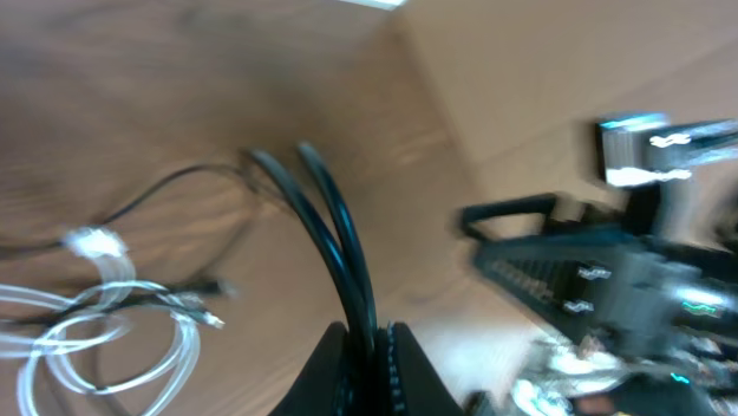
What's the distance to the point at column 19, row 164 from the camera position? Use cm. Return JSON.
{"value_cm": 32.1}
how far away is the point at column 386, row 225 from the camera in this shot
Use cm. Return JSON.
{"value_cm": 64.1}
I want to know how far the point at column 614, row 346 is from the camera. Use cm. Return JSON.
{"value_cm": 21.1}
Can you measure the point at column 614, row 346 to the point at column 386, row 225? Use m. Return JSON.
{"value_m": 0.445}
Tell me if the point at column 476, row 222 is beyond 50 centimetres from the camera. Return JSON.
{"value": false}
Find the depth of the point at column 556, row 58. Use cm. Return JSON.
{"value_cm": 73.1}
